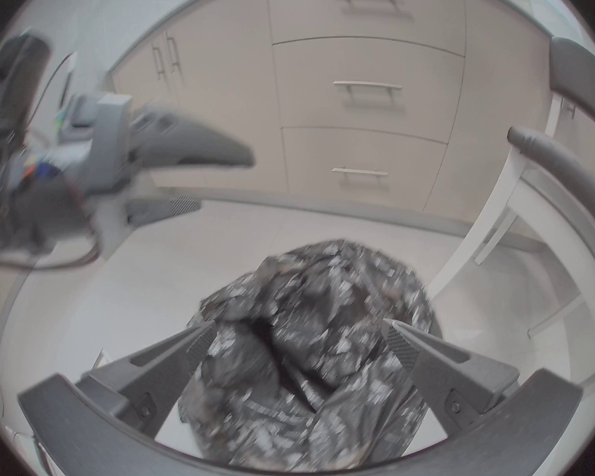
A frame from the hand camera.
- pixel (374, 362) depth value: 12.9 centimeters
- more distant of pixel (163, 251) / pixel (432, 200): pixel (163, 251)
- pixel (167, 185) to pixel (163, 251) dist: 38.6 centimeters
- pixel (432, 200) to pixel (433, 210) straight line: 4.1 centimeters
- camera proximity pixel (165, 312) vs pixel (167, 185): pixel (165, 312)
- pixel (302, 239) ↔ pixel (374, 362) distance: 48.9 centimeters
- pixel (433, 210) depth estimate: 47.4 centimeters
